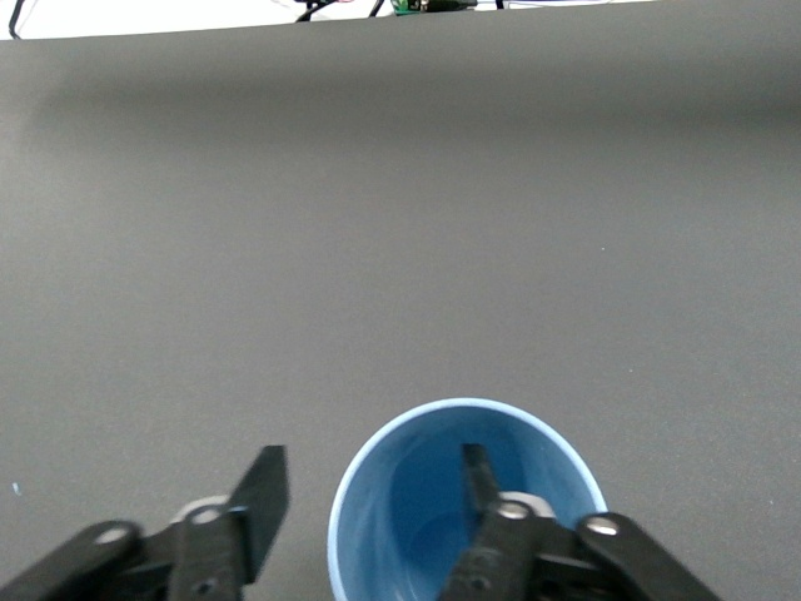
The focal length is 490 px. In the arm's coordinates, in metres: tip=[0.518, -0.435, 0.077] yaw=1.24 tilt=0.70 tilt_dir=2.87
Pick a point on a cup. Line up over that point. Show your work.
Cup: at (396, 525)
Where the gripper would land: (373, 489)
Gap right in the image ≈ 0.002 m
Gap up in the image ≈ 0.000 m
Image right, in the arm's axes = (cos(yaw), sin(yaw)) = (cos(1.24), sin(1.24)) = (0.325, 0.946)
Image up, in the arm's axes = (-sin(yaw), cos(yaw)) = (-0.946, 0.325)
Move = gap right * image right + gap up * image up = 0.002 * (0.325, 0.946) + 0.000 * (-0.946, 0.325) = (0.001, 0.002) m
Target = tip + move = (0.518, -0.435) + (0.001, 0.002) = (0.519, -0.433) m
Distance to move = sqrt(0.001^2 + 0.002^2) = 0.002 m
Lined up before the move (within 0.02 m)? 0.002 < 0.02, so yes
